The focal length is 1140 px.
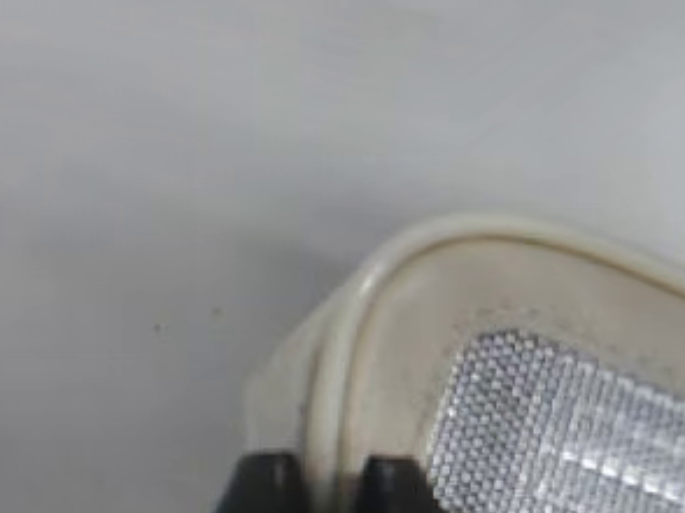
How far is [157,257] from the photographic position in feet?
0.98

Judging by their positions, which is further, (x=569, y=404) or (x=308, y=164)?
(x=308, y=164)

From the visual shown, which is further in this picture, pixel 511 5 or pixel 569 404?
pixel 511 5

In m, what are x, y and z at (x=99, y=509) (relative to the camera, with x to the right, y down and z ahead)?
(-0.058, 0.060, 0.273)

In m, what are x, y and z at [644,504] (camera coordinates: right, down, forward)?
(0.044, 0.036, 0.172)

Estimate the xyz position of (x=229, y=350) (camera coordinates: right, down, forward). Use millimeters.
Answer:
(-29, 24, 293)

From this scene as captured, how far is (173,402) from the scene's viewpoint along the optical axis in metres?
0.29

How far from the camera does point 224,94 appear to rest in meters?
0.32

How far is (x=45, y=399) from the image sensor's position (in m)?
0.28

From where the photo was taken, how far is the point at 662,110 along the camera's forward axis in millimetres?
339

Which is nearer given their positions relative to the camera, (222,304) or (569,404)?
(569,404)

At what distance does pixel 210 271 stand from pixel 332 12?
9.0 cm

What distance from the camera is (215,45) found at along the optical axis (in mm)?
327

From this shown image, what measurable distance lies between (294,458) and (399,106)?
220 millimetres

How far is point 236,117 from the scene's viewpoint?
0.32 metres

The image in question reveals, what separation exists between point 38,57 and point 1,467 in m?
0.12

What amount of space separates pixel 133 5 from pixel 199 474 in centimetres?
13.7

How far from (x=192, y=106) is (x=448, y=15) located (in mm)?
83

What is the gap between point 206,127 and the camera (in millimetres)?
317

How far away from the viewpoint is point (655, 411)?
17.4 cm
